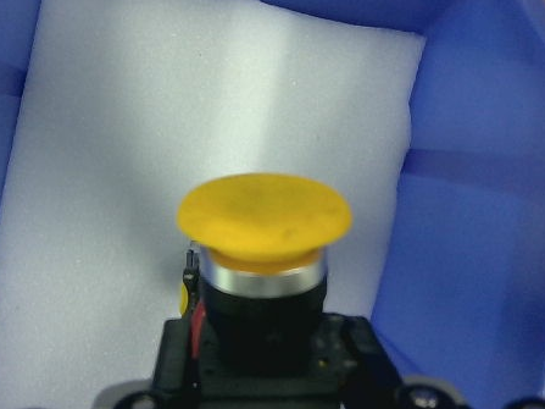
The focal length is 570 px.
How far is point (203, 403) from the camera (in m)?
0.12
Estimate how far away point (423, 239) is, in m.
0.23
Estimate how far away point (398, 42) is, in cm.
25.8
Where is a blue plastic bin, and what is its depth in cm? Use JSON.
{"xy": [484, 305], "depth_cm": 19.0}
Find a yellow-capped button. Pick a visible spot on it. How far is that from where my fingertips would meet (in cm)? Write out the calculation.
Where the fingertips would meet: pixel (264, 351), depth ~ 16.0 cm
Yellow-capped button: pixel (254, 219), depth ~ 13.8 cm
Ahead = object depth - fingertip depth = 13.8 - 16.0 = -2.2 cm
Right of the fingertips ~ -0.4 cm
Down from the fingertips ~ -4.0 cm
Distance = sqrt(ahead**2 + right**2 + down**2) = sqrt((-2.2)**2 + (-0.4)**2 + (-4.0)**2) = 4.6 cm
